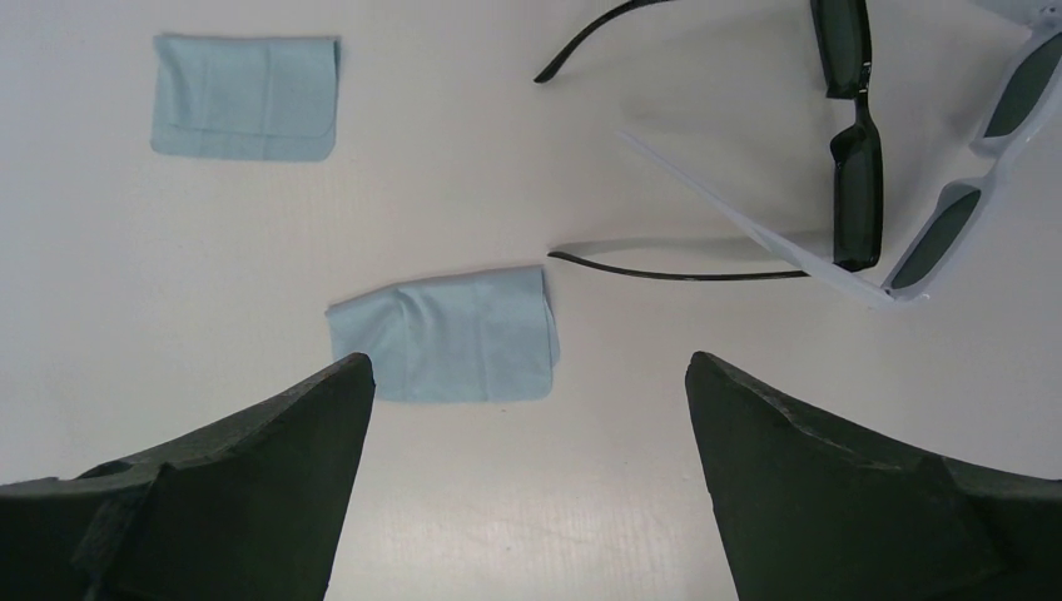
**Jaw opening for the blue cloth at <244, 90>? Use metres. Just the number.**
0.075

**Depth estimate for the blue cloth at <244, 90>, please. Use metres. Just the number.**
0.338

